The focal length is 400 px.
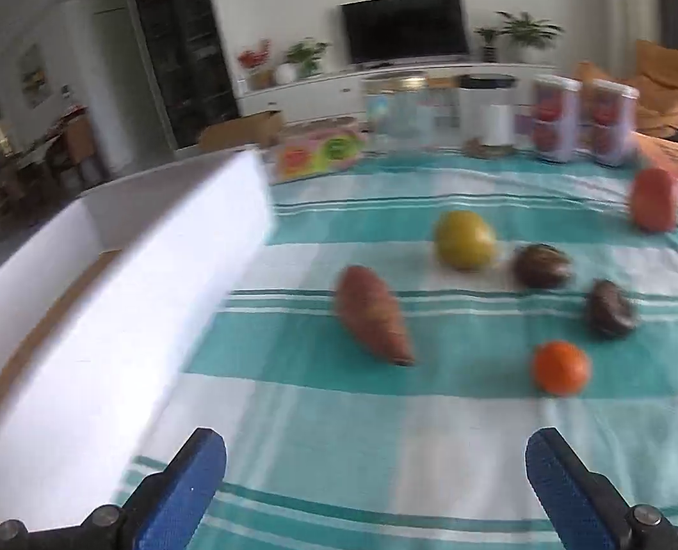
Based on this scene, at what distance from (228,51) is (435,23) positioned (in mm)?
1530

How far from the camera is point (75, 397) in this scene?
0.584 ft

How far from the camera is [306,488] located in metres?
0.178

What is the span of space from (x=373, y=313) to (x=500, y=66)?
2669mm

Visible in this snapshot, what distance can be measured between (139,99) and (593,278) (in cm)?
482.3

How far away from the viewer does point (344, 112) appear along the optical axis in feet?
8.884

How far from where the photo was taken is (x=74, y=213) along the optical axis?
451 millimetres

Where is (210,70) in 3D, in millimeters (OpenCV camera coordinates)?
(-1048, -1672, 2761)

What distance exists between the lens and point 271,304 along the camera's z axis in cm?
31.1

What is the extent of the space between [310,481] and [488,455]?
3.61 inches

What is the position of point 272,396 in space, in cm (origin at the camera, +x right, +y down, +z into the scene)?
(-4.2, 7.4, 23.2)

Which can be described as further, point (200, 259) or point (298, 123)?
point (298, 123)

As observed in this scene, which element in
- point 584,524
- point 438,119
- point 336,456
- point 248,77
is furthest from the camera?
point 248,77

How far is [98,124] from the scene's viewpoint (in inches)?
134.28

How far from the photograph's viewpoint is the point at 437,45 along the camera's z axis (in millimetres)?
2360

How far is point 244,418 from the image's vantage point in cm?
22.2

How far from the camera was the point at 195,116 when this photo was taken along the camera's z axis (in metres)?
3.022

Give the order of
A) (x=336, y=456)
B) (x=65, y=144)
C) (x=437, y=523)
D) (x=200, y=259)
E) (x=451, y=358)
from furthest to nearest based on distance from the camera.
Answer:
(x=65, y=144) > (x=200, y=259) > (x=451, y=358) > (x=336, y=456) > (x=437, y=523)

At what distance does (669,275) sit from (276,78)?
2999 mm

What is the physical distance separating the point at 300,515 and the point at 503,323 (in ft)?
0.561

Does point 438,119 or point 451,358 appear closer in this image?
point 451,358

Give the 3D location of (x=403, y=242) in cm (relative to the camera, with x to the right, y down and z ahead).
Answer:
(5.7, -2.9, 34.5)

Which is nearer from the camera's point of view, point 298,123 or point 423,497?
point 423,497
